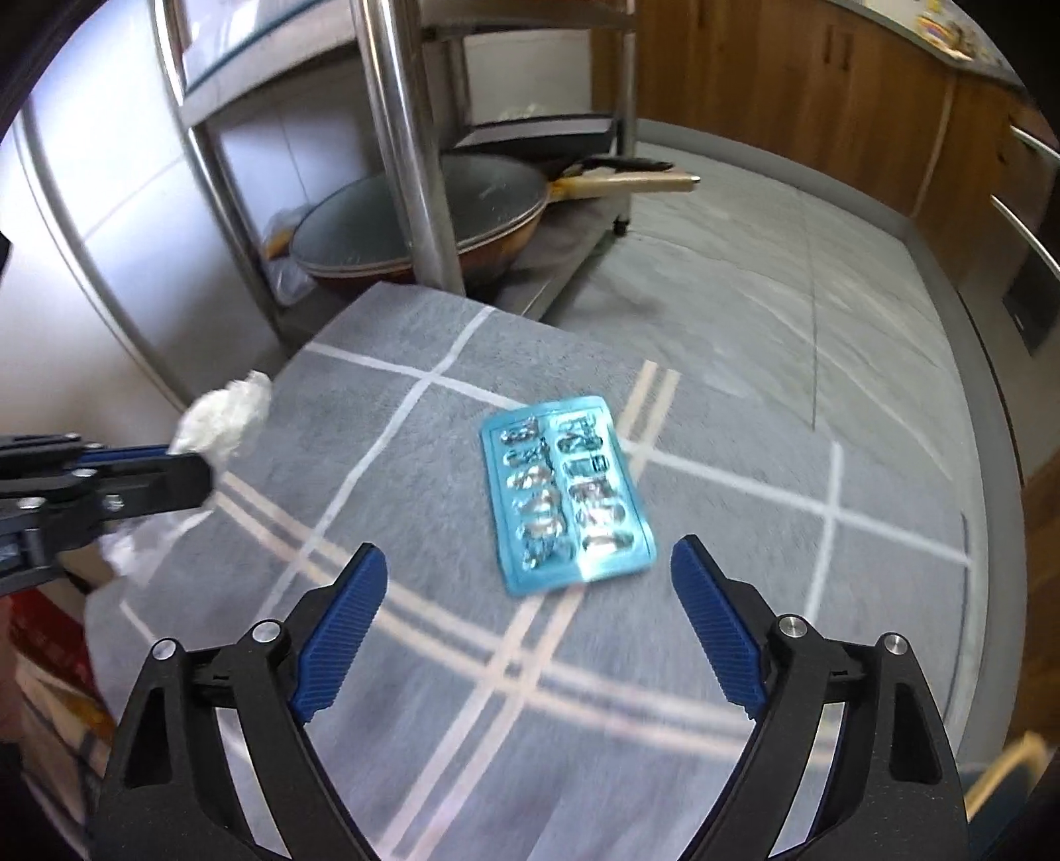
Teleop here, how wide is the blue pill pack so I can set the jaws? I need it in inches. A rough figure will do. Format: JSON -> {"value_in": 3}
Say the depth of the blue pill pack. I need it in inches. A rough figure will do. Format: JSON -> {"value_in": 7}
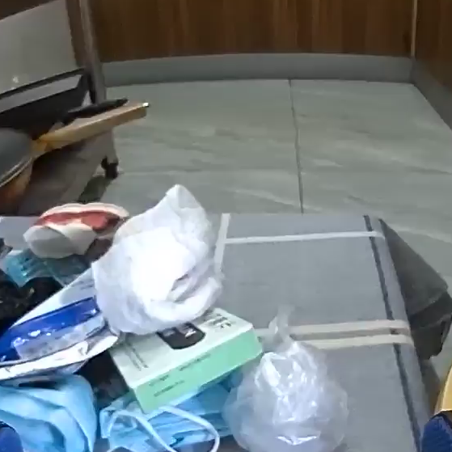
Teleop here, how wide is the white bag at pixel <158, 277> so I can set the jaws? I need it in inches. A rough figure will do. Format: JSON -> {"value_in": 3}
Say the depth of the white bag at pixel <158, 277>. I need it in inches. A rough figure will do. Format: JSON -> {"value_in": 11}
